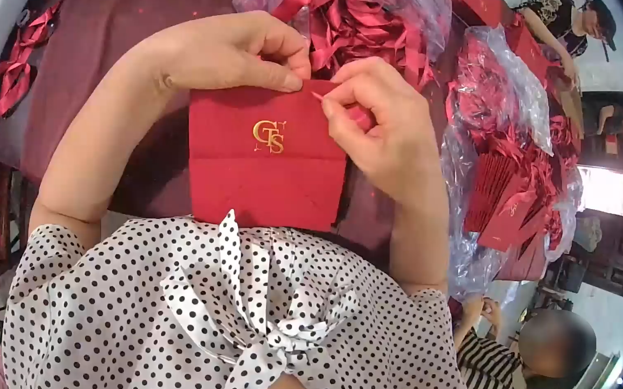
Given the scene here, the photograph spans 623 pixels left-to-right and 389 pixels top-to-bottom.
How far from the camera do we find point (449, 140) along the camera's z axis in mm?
372

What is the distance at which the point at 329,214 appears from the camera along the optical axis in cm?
25.1

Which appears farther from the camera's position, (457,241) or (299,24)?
(457,241)

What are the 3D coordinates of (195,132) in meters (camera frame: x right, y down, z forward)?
(-0.094, -0.051, 0.186)

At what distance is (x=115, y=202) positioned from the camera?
0.23 metres

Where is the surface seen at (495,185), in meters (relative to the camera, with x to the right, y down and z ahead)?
(0.333, -0.015, 0.365)

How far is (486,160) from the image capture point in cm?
38.6

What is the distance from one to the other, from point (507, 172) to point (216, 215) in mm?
454

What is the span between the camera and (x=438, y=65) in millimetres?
370

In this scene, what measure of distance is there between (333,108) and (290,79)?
0.124 ft

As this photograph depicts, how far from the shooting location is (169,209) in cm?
24.0

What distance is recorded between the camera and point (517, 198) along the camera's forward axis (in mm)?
353

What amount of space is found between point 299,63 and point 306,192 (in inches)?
4.53

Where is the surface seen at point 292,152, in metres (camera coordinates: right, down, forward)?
(-0.016, -0.037, 0.217)

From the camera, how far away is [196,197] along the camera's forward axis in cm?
20.3

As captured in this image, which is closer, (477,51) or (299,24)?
(299,24)

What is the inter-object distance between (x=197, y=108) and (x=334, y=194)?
0.480 ft

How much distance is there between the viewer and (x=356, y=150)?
0.18m

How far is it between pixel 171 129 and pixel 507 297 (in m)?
3.68

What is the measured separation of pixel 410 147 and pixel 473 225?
0.38 meters
